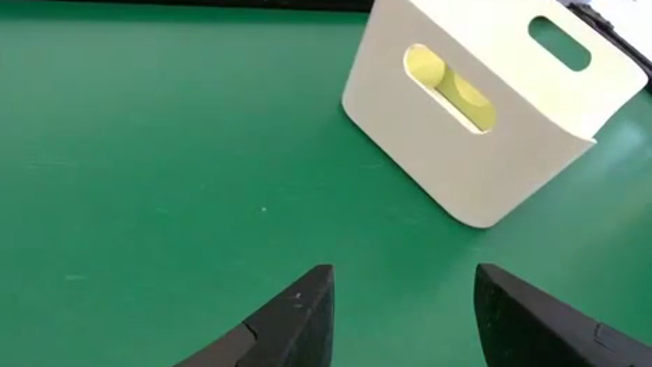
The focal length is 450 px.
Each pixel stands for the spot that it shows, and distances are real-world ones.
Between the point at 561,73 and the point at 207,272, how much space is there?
317 millimetres

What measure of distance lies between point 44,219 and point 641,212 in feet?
1.330

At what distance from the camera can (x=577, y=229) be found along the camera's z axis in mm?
298

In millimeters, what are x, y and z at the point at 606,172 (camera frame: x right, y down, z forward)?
(244, -10, 375)

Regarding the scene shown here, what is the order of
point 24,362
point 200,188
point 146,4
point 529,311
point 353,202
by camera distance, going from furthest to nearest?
point 146,4 > point 353,202 > point 200,188 > point 24,362 > point 529,311

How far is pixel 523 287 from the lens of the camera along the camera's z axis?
87mm

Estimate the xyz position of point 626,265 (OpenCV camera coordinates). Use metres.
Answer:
(0.206, 0.056, 0.290)

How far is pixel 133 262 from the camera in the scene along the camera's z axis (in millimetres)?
165

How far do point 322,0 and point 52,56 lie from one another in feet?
0.700

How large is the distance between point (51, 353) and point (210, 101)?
145mm

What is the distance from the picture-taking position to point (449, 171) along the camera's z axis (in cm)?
24.7

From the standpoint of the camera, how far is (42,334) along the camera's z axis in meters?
0.138

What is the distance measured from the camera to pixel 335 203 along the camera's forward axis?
22.6 centimetres

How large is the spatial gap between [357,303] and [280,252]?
39 mm

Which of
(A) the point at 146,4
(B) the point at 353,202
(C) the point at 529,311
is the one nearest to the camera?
(C) the point at 529,311

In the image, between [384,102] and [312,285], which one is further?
[384,102]

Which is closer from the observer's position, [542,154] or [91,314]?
[91,314]

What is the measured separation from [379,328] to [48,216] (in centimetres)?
13.1

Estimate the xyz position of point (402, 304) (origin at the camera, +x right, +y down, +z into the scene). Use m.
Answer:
(0.034, 0.054, 0.196)

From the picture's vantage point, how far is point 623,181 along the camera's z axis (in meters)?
0.377

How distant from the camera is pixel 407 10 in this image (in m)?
0.223

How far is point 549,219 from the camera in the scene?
0.960 ft

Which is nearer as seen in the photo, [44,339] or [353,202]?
[44,339]
